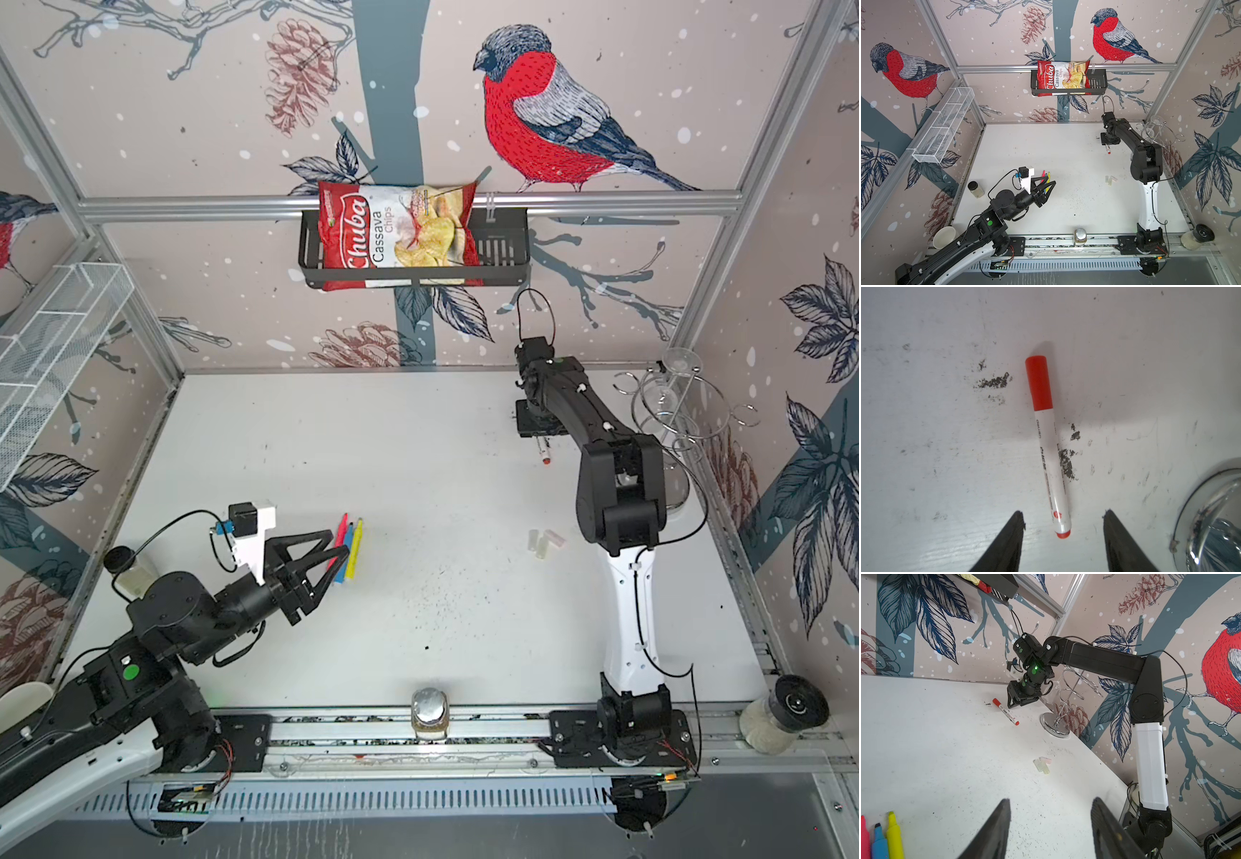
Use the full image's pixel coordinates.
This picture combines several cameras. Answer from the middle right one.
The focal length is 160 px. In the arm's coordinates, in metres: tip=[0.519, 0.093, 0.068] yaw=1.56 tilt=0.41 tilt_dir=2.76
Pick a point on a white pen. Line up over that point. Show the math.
White pen: pixel (1051, 459)
Spot straight below the gripper: (1054, 485)
Error right in the image ≈ -0.002 m
Error up in the image ≈ 0.021 m
Image right, in the arm's axes = (cos(yaw), sin(yaw)) = (cos(1.56), sin(1.56)) = (0.011, 1.000)
Image up, in the arm's axes = (-sin(yaw), cos(yaw)) = (-1.000, 0.011)
Move = error right * image right + error up * image up = -0.002 * (0.011, 1.000) + 0.021 * (-1.000, 0.011) = (-0.021, -0.002) m
Target = tip + move = (0.519, 0.093) + (-0.021, -0.002) = (0.498, 0.091) m
Length of the move = sqrt((-0.021)^2 + (-0.002)^2) = 0.021 m
Lined up before the move (within 0.02 m)? 0.021 >= 0.02, so no
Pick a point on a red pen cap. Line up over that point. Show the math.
Red pen cap: pixel (1039, 383)
Spot straight below the gripper: (1054, 485)
Error right in the image ≈ -0.012 m
Error up in the image ≈ 0.079 m
Image right, in the arm's axes = (cos(yaw), sin(yaw)) = (cos(1.56), sin(1.56)) = (0.011, 1.000)
Image up, in the arm's axes = (-sin(yaw), cos(yaw)) = (-1.000, 0.011)
Move = error right * image right + error up * image up = -0.012 * (0.011, 1.000) + 0.079 * (-1.000, 0.011) = (-0.079, -0.011) m
Target = tip + move = (0.519, 0.093) + (-0.079, -0.011) = (0.440, 0.082) m
Length of the move = sqrt((-0.079)^2 + (-0.011)^2) = 0.080 m
Lined up before the move (within 0.02 m)? 0.080 >= 0.02, so no
